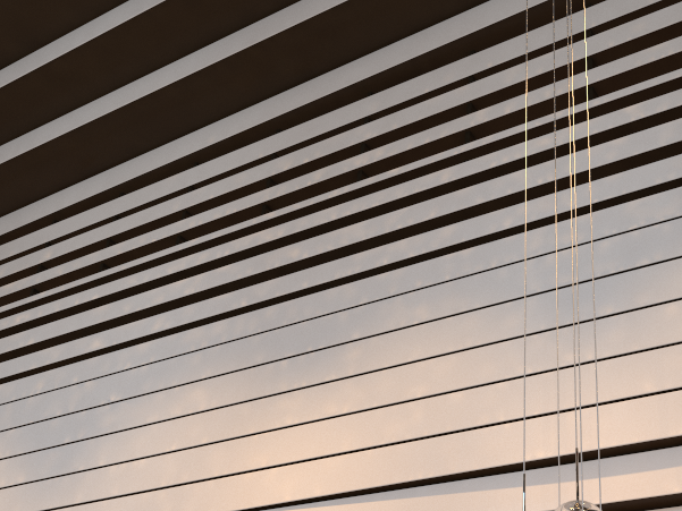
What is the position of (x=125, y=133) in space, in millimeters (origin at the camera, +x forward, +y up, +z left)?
(6114, 708, 1270)

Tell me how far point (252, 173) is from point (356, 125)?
64cm

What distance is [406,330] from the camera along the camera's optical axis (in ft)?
13.7

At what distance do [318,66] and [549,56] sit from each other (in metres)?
1.35

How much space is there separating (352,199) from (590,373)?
5.88 feet

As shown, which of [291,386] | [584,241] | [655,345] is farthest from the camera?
[291,386]

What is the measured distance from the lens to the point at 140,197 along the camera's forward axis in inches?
240

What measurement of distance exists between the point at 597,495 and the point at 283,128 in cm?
304

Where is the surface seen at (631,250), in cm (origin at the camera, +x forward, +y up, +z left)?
(377, 2, -109)

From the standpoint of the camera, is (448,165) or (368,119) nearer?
(448,165)

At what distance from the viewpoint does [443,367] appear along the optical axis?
395 cm

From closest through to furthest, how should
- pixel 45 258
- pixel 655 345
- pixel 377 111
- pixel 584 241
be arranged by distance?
pixel 655 345 → pixel 584 241 → pixel 377 111 → pixel 45 258

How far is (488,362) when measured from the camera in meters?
3.84

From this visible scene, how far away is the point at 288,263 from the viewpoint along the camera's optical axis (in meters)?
4.83

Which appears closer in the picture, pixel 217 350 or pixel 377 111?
pixel 217 350

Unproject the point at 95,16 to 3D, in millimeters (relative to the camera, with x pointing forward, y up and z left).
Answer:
(5912, 1320, 1371)

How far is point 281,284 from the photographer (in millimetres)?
4771

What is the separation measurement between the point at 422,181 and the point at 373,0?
1.08m

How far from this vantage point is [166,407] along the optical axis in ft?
15.6

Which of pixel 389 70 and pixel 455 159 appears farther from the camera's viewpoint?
pixel 389 70

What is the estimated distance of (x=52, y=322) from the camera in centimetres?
569

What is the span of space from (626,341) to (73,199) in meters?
3.99

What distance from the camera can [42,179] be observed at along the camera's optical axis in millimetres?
6532
